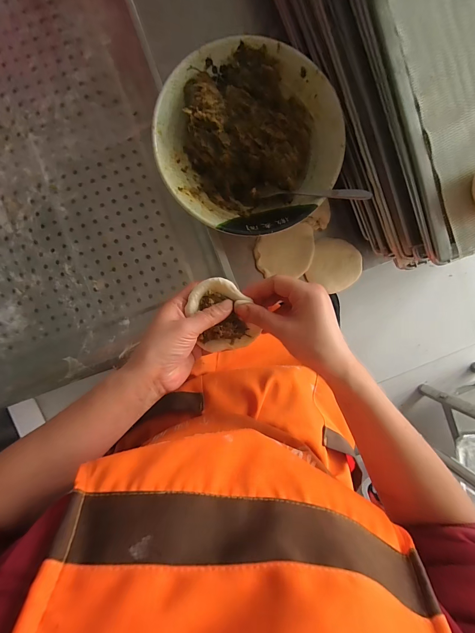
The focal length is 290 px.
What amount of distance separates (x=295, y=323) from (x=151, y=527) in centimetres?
18.9

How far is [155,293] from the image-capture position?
1.338ft

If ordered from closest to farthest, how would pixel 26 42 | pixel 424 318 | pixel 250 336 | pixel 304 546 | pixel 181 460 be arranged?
pixel 304 546
pixel 181 460
pixel 250 336
pixel 26 42
pixel 424 318

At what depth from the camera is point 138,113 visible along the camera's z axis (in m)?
0.381

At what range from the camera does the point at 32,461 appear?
0.792 ft

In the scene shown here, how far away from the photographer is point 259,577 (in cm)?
15.3

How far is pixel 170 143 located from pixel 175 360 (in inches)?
10.28

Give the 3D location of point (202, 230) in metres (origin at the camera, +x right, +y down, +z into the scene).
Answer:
(-0.047, -0.116, 0.392)

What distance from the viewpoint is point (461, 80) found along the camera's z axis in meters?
0.280

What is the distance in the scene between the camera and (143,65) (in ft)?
1.220

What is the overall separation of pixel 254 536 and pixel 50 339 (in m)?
0.363

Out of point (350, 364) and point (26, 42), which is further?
point (26, 42)

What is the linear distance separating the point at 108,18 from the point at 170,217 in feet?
0.842

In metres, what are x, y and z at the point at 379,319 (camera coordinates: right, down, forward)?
(0.609, 0.012, 1.245)

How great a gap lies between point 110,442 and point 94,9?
0.527 metres

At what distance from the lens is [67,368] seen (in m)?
0.386

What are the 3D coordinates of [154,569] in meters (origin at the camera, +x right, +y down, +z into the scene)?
(-0.044, 0.135, 0.154)

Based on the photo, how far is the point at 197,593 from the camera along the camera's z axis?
14.7cm

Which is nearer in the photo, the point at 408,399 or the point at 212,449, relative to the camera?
the point at 212,449

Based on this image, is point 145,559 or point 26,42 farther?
point 26,42

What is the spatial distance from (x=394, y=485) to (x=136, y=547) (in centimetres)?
24.3

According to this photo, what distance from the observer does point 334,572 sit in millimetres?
157

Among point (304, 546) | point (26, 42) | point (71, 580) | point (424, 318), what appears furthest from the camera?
point (424, 318)
